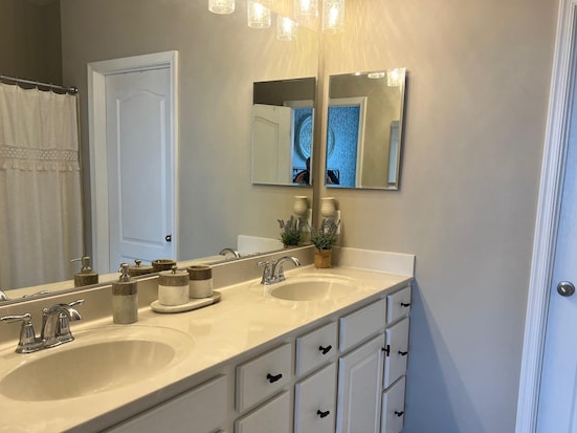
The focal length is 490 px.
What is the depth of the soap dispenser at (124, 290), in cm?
150.0
